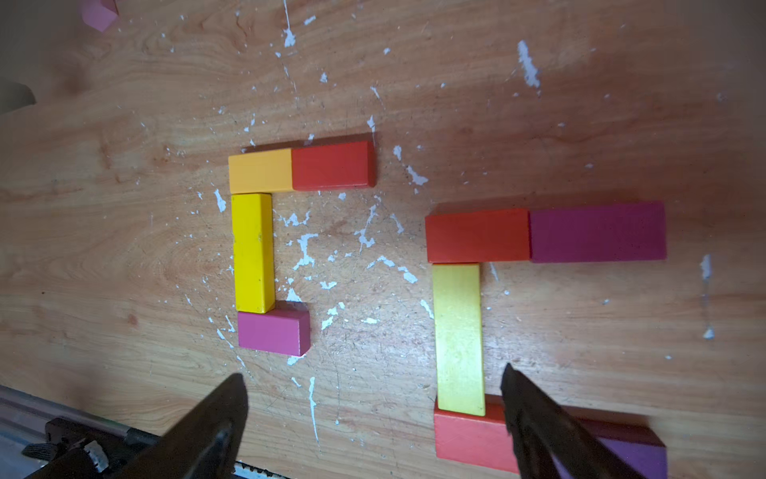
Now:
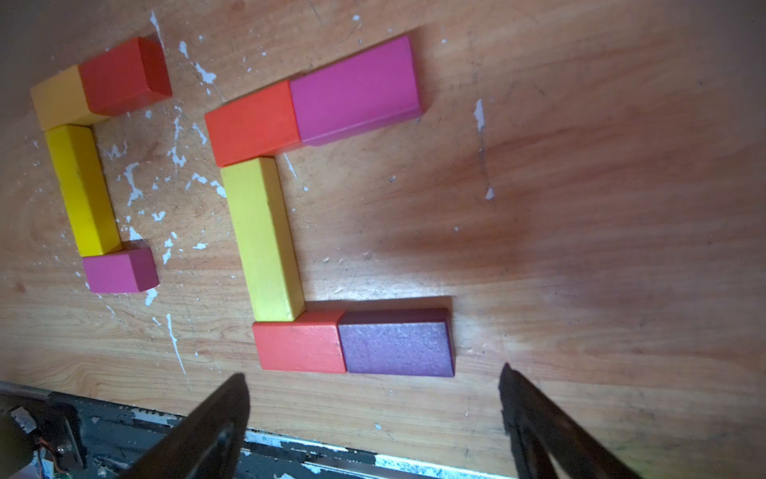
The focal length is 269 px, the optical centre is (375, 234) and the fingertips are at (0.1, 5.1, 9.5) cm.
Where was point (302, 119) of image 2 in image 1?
[538, 244]
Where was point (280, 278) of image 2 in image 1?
[478, 372]
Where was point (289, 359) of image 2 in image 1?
[475, 454]
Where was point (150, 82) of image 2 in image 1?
[369, 179]
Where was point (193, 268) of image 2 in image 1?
[356, 339]
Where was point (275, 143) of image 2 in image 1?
[502, 256]
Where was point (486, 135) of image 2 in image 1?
[711, 284]
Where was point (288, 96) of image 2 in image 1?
[525, 222]
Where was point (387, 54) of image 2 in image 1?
[639, 211]
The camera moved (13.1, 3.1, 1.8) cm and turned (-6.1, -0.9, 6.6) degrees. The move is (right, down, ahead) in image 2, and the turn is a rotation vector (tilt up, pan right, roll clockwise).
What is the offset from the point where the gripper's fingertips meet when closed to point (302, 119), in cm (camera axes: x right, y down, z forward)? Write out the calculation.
Match in image 1: (538, 244)
Lens distortion: small
With the camera's turn undone = (538, 244) rotated by (6.1, 0.9, -6.6) degrees = (543, 196)
Parallax in x = 543 − 302 = 241 px
Pixels from centre = 543 − 375 = 168 px
Depth = (focal length × move right − pixels from centre × move ahead) / parallax = (269 × 13.1 − 168 × 1.8) / 241 = (3523.9 − 302.4) / 241 = 3221.5 / 241 = 13.4 cm
Right of the camera ≈ -3.6 cm
Down from the camera ≈ -5.3 cm
Offset = (right, down, depth) − fingertips = (-3.6, -5.3, 13.4) − (0.1, 5.1, 9.5) = (-3.7, -10.4, 3.9) cm
Would the fingertips close on that exact spot? no
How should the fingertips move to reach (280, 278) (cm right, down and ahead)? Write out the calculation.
Match in image 1: (478, 372)
Lens distortion: small
With the camera's turn undone = (478, 372) rotated by (6.1, 0.9, -6.6) degrees = (491, 326)
Parallax in x = 491 − 280 = 211 px
Pixels from centre = 491 − 375 = 116 px
Depth = (focal length × move right − pixels from centre × move ahead) / parallax = (269 × 13.1 − 116 × 1.8) / 211 = (3523.9 − 208.8) / 211 = 3315.1 / 211 = 15.7 cm
Right of the camera ≈ -5.5 cm
Down from the camera ≈ 2.4 cm
Offset = (right, down, depth) − fingertips = (-5.5, 2.4, 15.7) − (0.1, 5.1, 9.5) = (-5.6, -2.7, 6.2) cm
Would the fingertips close on that exact spot? no
